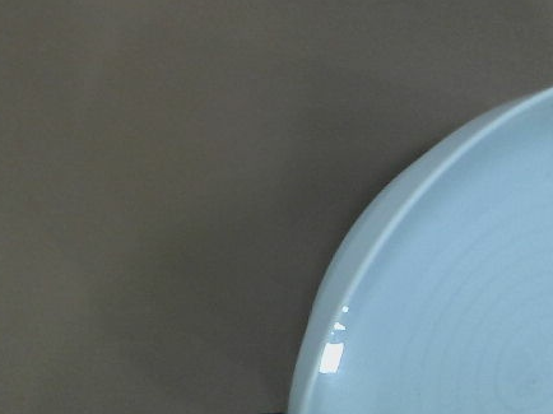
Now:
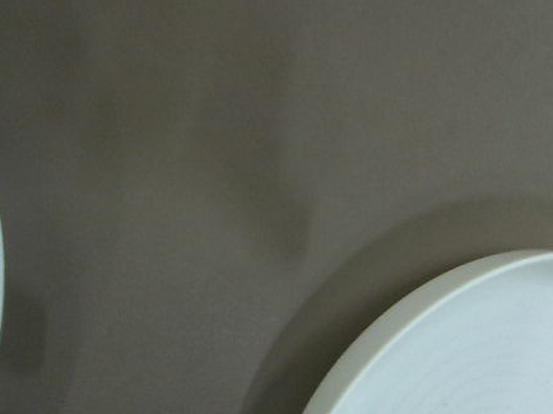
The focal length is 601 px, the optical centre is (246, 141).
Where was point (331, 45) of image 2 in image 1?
out of view
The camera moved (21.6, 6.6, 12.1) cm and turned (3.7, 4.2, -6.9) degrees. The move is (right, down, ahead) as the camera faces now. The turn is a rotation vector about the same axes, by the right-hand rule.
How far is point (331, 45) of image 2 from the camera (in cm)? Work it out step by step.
Same point in image 1: out of view, so can't triangulate
Depth by eye ≈ 18.7 cm
